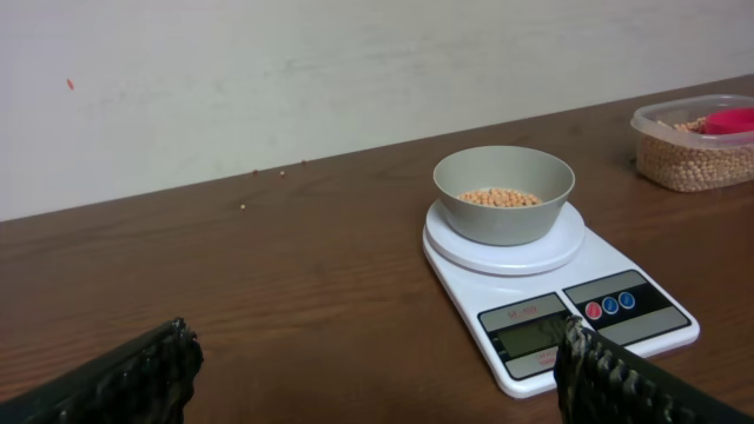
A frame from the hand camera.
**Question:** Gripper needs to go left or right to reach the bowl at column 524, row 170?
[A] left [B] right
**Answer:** B

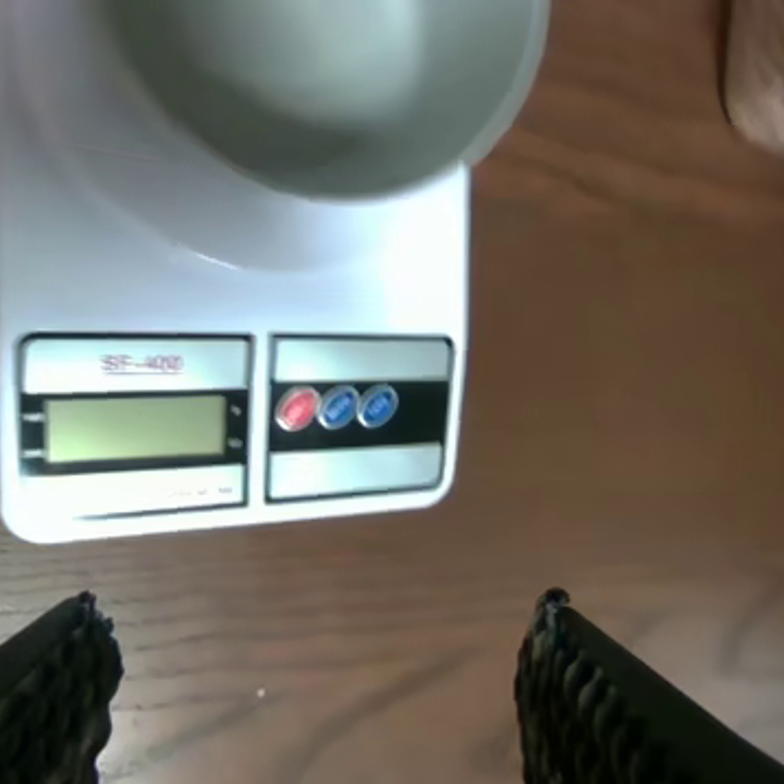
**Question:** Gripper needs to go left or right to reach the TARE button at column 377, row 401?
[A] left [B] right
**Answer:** B

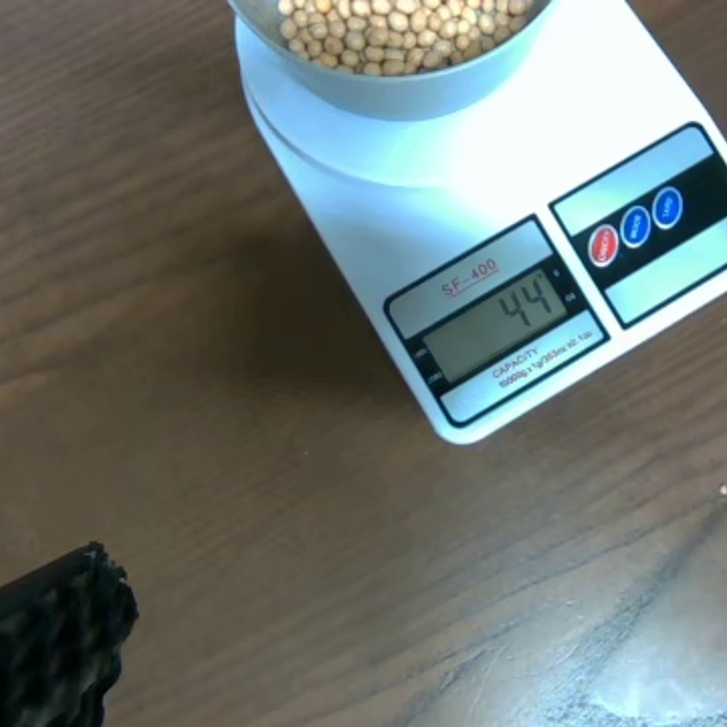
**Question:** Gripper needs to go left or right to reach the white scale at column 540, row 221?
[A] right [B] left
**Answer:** A

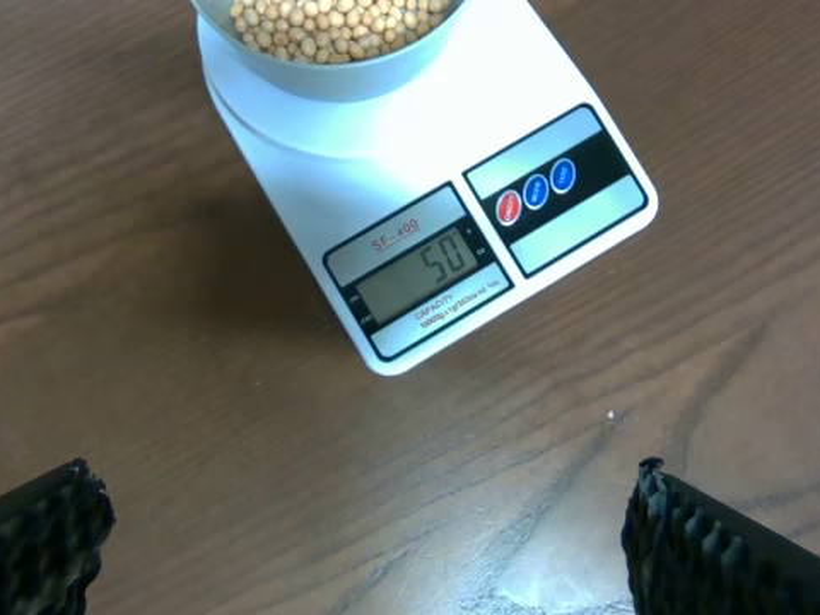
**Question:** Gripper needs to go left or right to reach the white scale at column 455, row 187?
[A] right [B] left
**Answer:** A

